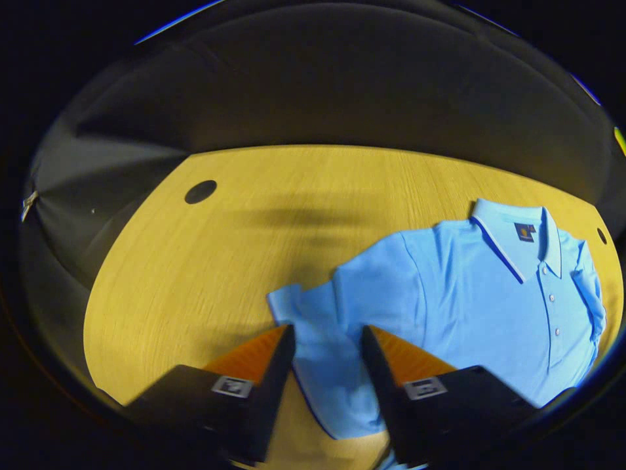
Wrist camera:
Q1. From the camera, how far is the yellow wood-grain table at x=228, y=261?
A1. around 17.9 cm

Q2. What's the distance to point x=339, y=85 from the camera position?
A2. around 18.9 cm

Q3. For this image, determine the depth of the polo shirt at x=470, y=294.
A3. around 13.2 cm

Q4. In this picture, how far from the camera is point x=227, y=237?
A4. around 19.8 cm

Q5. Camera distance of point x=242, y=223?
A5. around 20.8 cm

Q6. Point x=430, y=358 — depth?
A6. around 7.6 cm

